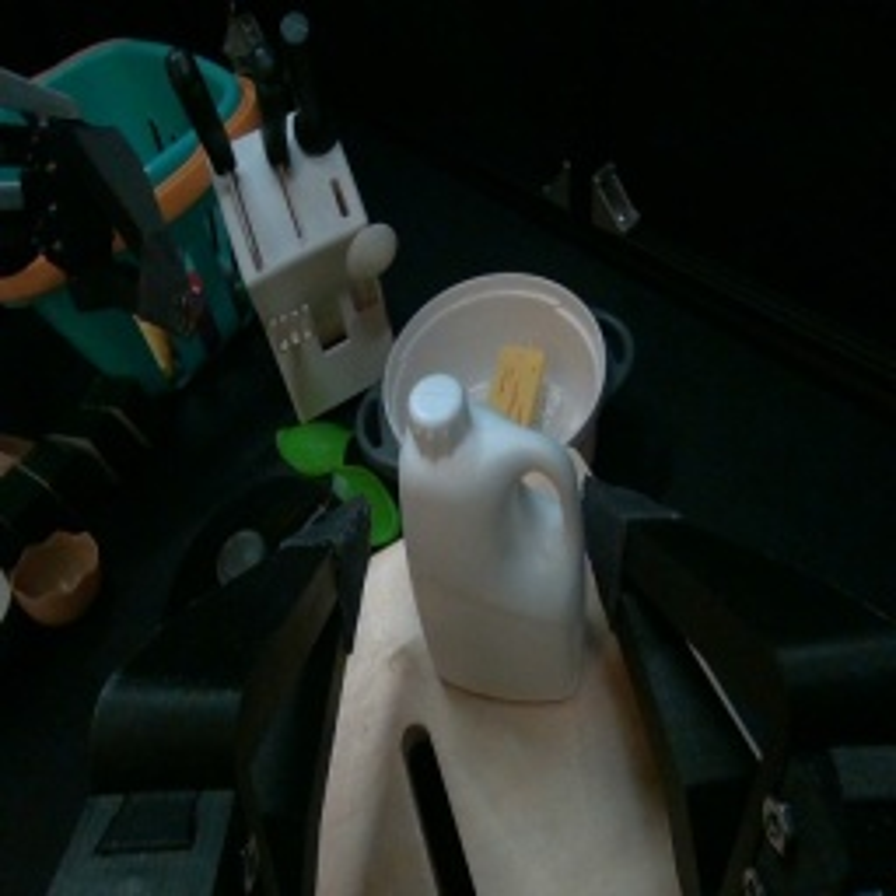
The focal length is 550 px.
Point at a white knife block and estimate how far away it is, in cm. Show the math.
Pixel: (302, 246)
Endpoints: (246, 288), (389, 231)
Apparent size = sqrt((389 - 246)^2 + (288 - 231)^2) = 154 px
Real size: about 7.3 cm
Distance = focal length * real size / apparent size = 550 * 7.3 / 154 = 26.1 cm
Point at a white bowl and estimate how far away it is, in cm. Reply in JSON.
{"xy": [474, 330], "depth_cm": 30.5}
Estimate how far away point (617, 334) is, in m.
0.296
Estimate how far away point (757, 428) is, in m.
0.278
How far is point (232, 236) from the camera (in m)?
0.267
